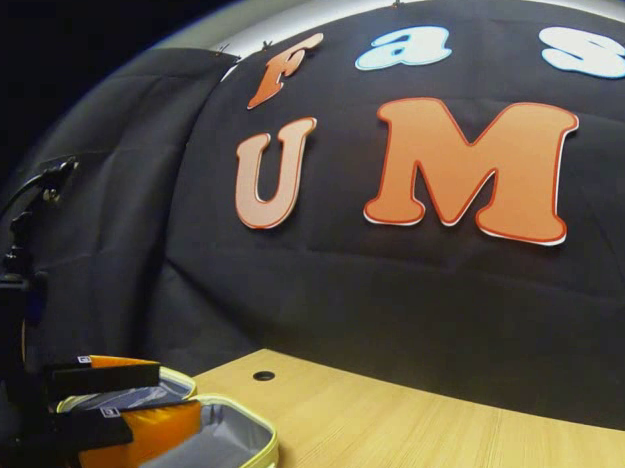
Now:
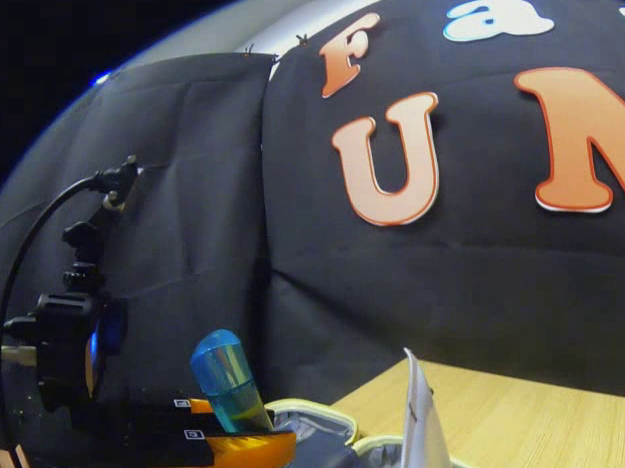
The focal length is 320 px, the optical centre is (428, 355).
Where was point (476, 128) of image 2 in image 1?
[341, 149]
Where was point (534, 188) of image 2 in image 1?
[364, 204]
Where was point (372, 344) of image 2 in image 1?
[235, 332]
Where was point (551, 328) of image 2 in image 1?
[369, 324]
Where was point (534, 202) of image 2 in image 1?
[362, 216]
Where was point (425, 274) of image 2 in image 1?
[276, 272]
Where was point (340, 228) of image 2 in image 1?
[223, 226]
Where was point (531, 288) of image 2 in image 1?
[354, 288]
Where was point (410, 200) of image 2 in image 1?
[275, 208]
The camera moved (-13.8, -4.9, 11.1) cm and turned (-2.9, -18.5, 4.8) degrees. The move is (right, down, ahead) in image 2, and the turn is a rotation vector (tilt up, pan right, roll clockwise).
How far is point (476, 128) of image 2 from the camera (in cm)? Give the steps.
Match in image 1: (341, 149)
Lens distortion: too large to triangulate
Depth ≈ 40.3 cm
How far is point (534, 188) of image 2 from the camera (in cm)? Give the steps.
Match in image 1: (364, 204)
Lens distortion: too large to triangulate
Depth ≈ 42.0 cm
